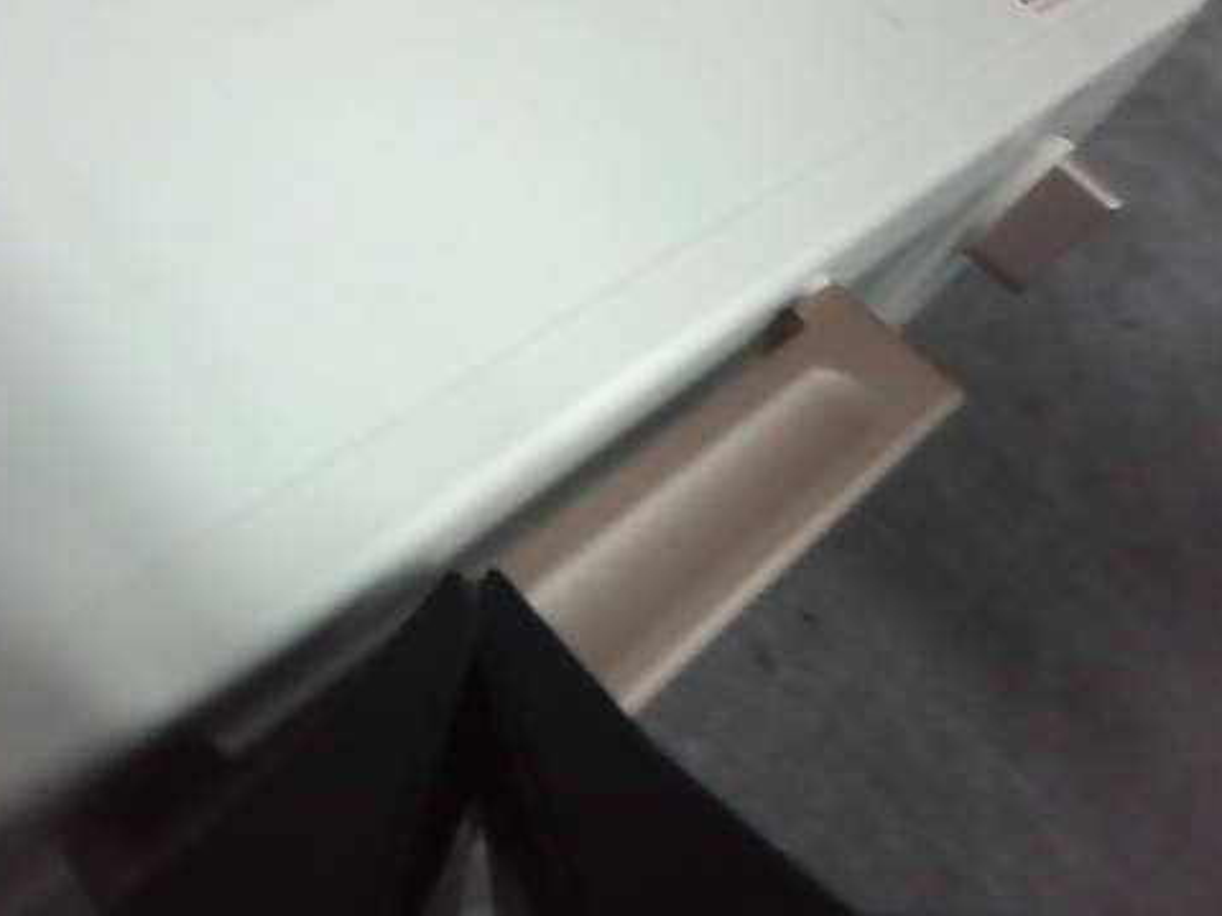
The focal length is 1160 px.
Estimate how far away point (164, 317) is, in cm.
12.8
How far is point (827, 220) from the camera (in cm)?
17.0
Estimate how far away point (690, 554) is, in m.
0.144
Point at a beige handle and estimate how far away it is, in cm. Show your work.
Location: (738, 491)
Edge pixels: (676, 419), (798, 557)
Size in the image = √((798 − 676)² + (557 − 419)²) = 184 px
Actual size ≈ 2.3 cm
Depth = focal length × actual size / size in the image = 1160 × 2.3 / 184 = 14.5 cm
